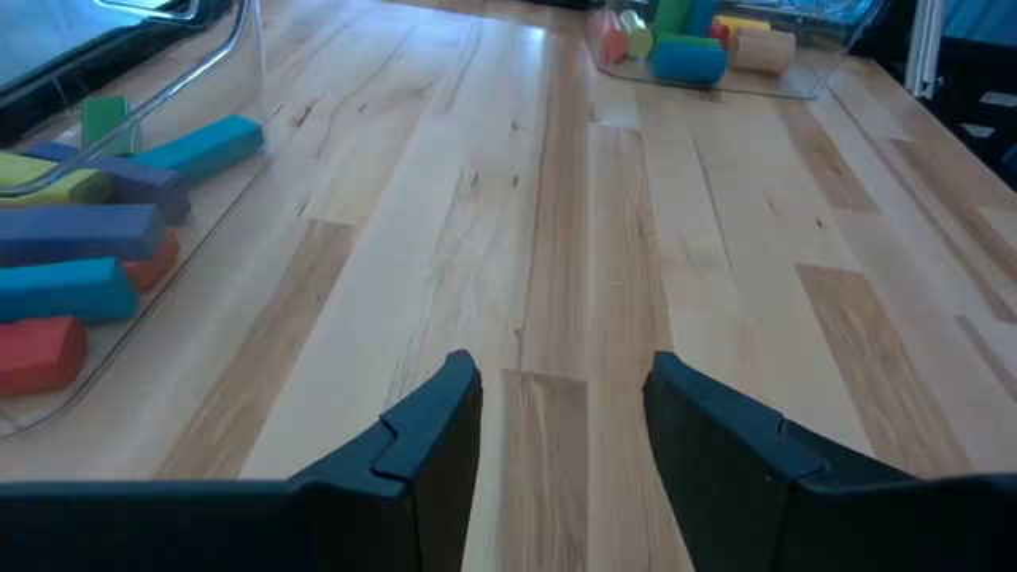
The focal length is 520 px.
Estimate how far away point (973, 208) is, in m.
0.380
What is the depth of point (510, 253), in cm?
28.7
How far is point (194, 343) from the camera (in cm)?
22.3
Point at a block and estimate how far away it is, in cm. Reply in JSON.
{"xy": [43, 343], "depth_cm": 19.7}
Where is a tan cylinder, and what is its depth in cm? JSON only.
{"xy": [760, 46], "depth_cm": 50.4}
